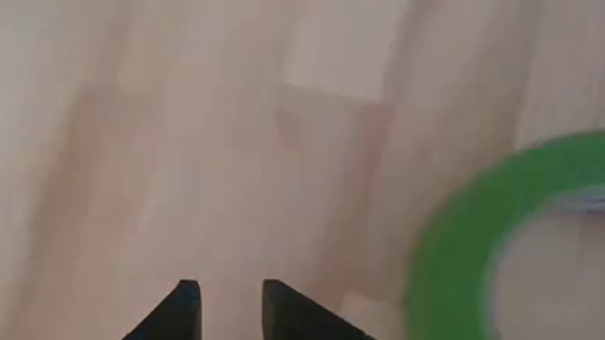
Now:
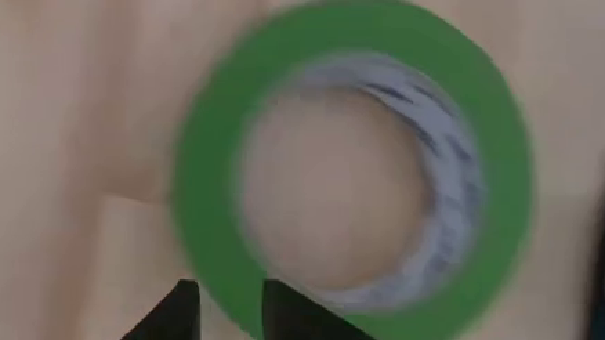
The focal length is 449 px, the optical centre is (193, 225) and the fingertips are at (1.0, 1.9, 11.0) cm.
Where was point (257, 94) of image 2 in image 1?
[510, 215]
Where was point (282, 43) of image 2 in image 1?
[535, 175]
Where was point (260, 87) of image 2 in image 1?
[513, 210]
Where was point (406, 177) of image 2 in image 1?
out of view
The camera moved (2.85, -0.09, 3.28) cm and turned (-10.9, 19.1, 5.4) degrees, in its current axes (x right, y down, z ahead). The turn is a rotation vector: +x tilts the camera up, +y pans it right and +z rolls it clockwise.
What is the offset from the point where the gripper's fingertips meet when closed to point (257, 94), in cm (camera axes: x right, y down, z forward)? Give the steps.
Same point in image 1: (510, 215)
Lens distortion: small
With the camera's turn undone = (510, 215) rotated by (10.9, -19.1, -5.4) degrees = (322, 116)
Shift in x = 322 − 257 = 65 px
Pixels from centre = 322 − 193 = 129 px
Depth = (focal length × move right − pixels from centre × move ahead) ÷ shift = (449 × 2.85 − 129 × 3.28) ÷ 65 = (1279.65 − 423.12) ÷ 65 = 856.53 ÷ 65 = 13.2 cm
Right of the camera = (x − centre x) × depth ÷ focal length = (257 − 193) × 13.2 ÷ 449 = 1.9 cm
Down from the camera = (y − centre y) × depth ÷ focal length = (94 − 225) × 13.2 ÷ 449 = -3.9 cm
Offset = (right, down, depth) − fingertips = (1.9, -3.9, 13.2) − (1.0, 1.9, 11.0) = (0.9, -5.8, 2.2) cm
Between the fingers? no
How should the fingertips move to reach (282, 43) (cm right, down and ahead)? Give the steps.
Same point in image 1: (535, 175)
Lens distortion: small
With the camera's turn undone = (535, 175) rotated by (10.9, -19.1, -5.4) degrees = (340, 79)
Shift in x = 340 − 282 = 58 px
Pixels from centre = 340 − 193 = 147 px
Depth = (focal length × move right − pixels from centre × move ahead) ÷ shift = (449 × 2.85 − 147 × 3.28) ÷ 58 = (1279.65 − 482.16) ÷ 58 = 797.49 ÷ 58 = 13.7 cm
Right of the camera = (x − centre x) × depth ÷ focal length = (282 − 193) × 13.7 ÷ 449 = 2.7 cm
Down from the camera = (y − centre y) × depth ÷ focal length = (43 − 225) × 13.7 ÷ 449 = -5.6 cm
Offset = (right, down, depth) − fingertips = (2.7, -5.6, 13.7) − (1.0, 1.9, 11.0) = (1.7, -7.5, 2.7) cm
Between the fingers? no
